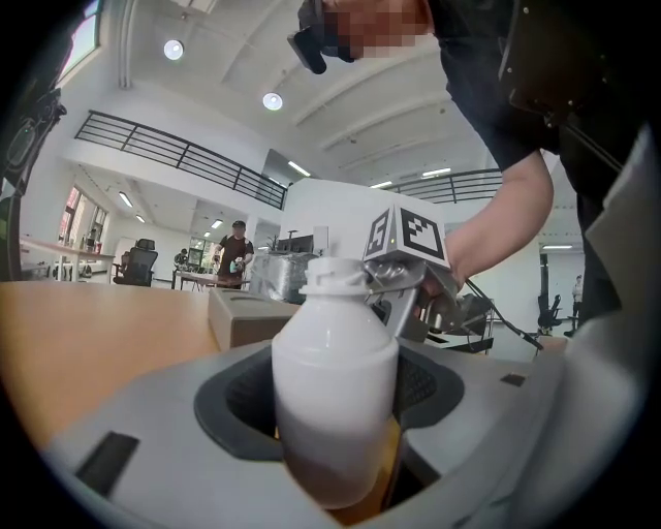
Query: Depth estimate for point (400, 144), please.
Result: around 619 centimetres
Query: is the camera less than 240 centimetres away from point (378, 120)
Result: no
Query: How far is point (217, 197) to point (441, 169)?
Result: around 1044 centimetres
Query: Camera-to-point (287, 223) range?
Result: around 566 centimetres
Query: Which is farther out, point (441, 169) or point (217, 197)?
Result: point (441, 169)
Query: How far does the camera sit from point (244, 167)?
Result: around 484 centimetres
